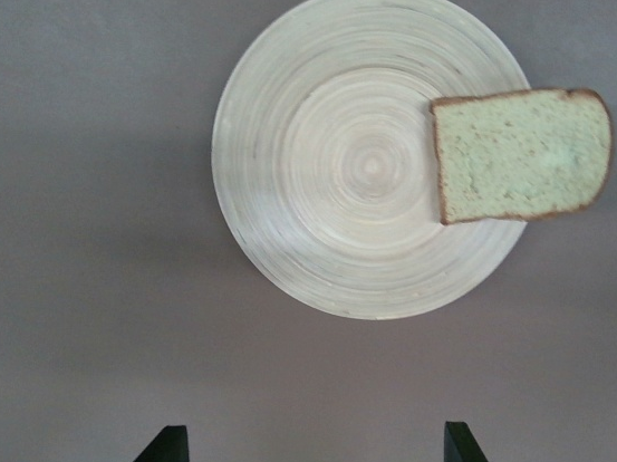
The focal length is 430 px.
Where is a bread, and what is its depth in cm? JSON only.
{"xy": [524, 154], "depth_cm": 36.8}
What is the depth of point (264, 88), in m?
0.39
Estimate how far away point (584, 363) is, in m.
0.50
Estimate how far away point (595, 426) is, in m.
0.54
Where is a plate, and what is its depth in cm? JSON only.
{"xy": [324, 162], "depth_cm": 42.8}
